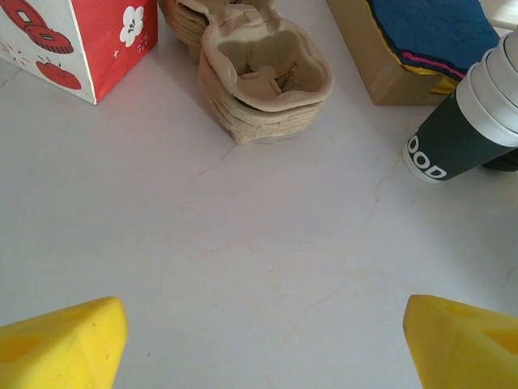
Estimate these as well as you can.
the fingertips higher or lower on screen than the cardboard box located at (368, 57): lower
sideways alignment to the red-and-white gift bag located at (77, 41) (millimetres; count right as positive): -138
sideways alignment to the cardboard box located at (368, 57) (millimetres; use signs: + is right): +131
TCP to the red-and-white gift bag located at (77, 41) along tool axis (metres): 0.189
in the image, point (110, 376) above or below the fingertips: below
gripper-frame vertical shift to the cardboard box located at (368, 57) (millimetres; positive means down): -55
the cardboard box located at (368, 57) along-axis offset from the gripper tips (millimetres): 357
